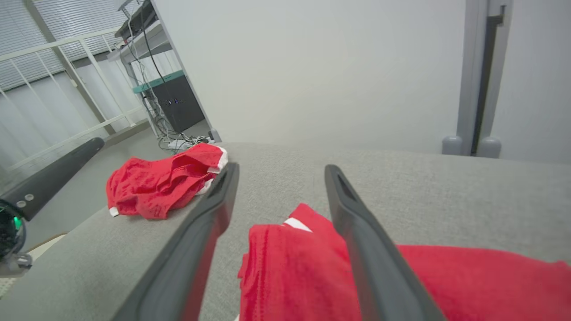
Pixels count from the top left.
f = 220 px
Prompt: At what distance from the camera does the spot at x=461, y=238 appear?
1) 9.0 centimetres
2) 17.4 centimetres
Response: 2) 17.4 centimetres

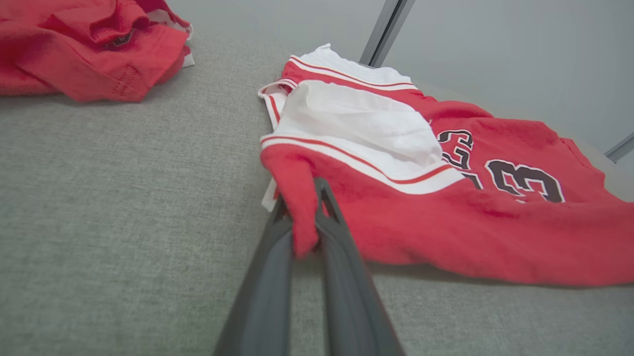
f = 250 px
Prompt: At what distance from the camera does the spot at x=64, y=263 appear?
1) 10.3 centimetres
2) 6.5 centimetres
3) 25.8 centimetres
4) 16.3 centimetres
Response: 1) 10.3 centimetres

